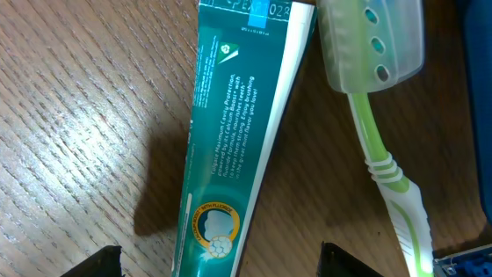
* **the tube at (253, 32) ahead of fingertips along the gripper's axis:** 0.7 in
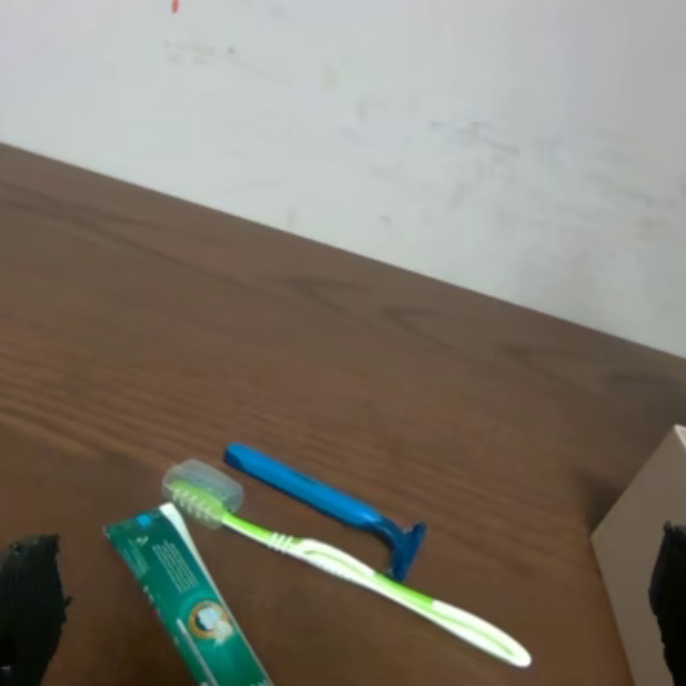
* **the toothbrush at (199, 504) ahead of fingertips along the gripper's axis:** 6.3 in
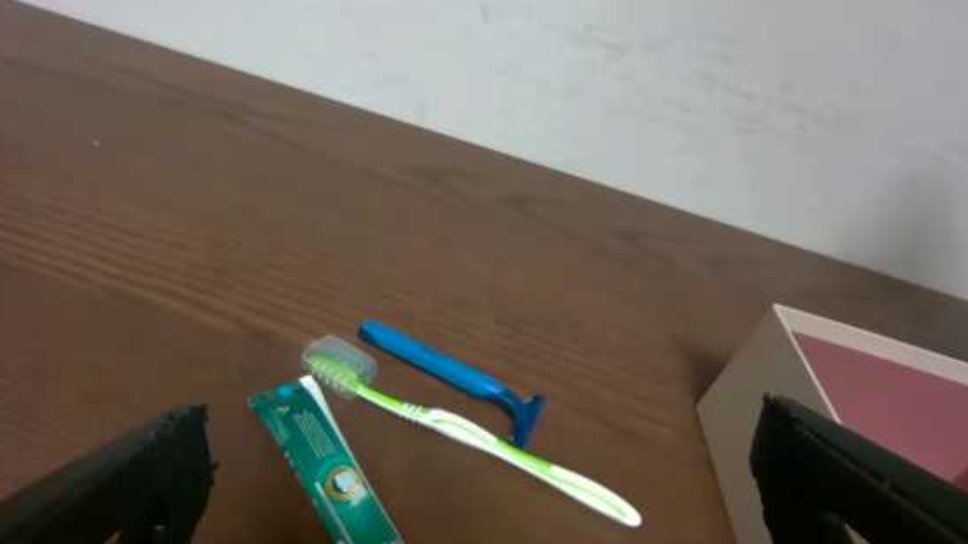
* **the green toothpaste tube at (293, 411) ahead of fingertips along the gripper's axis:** 5.2 in
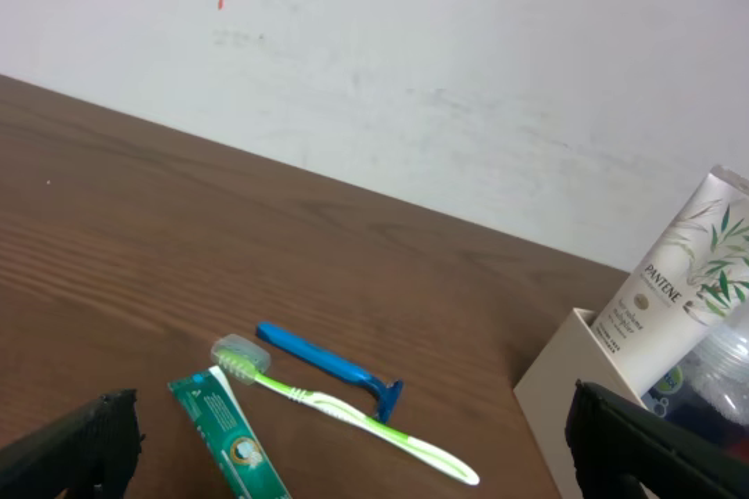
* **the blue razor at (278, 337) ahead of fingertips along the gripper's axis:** 7.7 in
